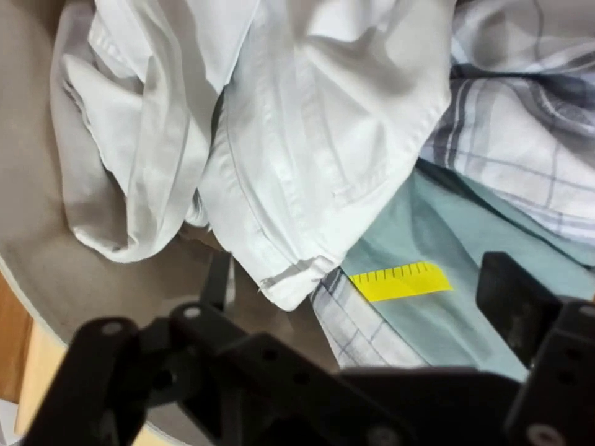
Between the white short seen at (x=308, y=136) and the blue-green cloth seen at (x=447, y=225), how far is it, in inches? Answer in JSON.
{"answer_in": 3.6}

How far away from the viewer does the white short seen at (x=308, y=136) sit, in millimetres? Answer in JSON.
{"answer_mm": 255}

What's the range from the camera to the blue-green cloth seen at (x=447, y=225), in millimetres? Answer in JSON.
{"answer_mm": 252}

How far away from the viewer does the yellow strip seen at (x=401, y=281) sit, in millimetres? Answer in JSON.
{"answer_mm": 273}

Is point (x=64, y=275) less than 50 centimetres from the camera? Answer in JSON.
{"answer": true}

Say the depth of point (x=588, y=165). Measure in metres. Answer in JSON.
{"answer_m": 0.204}

